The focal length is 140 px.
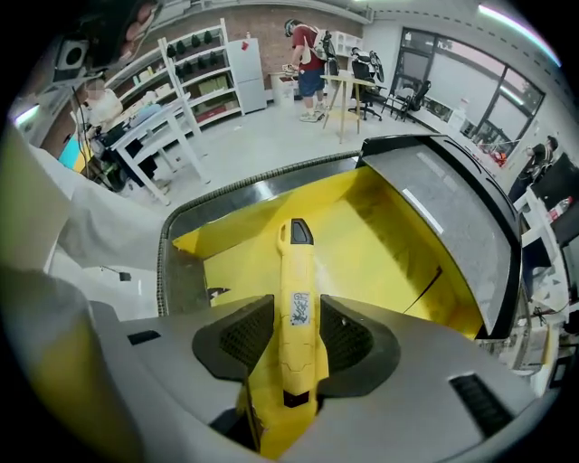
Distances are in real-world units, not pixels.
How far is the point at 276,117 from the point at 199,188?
1875 mm

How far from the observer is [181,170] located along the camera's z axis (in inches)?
53.40

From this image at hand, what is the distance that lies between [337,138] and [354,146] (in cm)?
25.1

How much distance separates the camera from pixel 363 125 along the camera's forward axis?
5.783 ft

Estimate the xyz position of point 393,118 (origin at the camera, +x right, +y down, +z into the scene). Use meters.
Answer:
(2.149, -2.506, 2.134)

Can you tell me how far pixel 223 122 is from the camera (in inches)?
82.91

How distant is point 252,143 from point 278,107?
5.772 feet

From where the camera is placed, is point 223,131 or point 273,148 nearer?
point 273,148

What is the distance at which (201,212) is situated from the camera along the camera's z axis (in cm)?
17.8

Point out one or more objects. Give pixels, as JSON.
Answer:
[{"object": "yellow utility knife", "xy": [295, 267]}, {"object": "open yellow box", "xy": [384, 237]}]

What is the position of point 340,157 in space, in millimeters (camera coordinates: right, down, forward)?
(75, -125, 214)

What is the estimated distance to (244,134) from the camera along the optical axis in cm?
167.8

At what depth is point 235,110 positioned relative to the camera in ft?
6.75

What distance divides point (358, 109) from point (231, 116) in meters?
2.60

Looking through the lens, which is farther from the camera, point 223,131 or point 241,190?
point 223,131

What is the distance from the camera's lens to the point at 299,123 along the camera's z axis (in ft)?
5.83

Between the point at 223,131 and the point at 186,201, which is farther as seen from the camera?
the point at 223,131

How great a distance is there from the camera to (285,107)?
7.556ft
